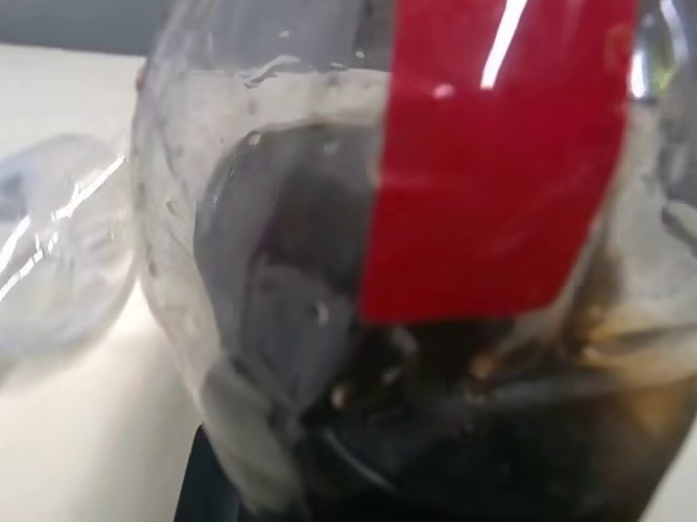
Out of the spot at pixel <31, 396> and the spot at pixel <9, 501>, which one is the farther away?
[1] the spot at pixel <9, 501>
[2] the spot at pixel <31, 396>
2

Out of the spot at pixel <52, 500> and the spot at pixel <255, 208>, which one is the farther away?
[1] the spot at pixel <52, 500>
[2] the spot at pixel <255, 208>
2

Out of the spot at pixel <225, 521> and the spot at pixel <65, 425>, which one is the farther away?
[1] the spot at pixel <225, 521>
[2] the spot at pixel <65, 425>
2

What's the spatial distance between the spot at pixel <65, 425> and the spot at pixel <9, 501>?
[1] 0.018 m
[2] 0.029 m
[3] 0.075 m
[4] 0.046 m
2

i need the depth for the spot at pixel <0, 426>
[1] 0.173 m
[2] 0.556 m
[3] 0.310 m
1

